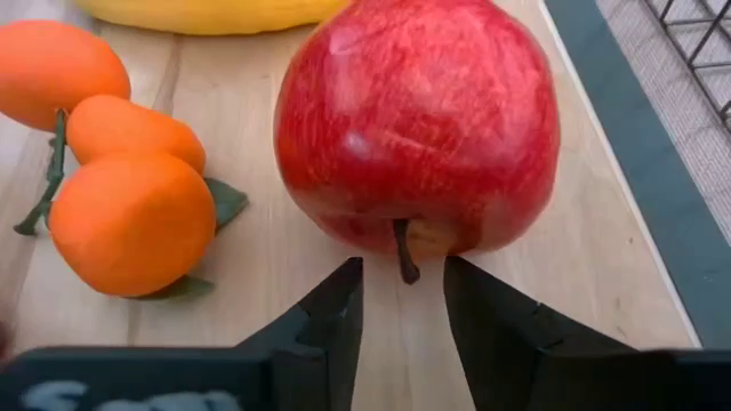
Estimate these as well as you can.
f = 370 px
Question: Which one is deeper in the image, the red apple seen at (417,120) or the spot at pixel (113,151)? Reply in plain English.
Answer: The spot at pixel (113,151) is further away.

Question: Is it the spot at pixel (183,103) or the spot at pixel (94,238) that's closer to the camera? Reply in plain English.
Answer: The spot at pixel (94,238), by the look of it.

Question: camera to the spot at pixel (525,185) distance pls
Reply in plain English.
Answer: Somewhere near 8.6 centimetres.

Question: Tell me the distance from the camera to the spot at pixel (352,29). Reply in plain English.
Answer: I'd say 8.7 centimetres.

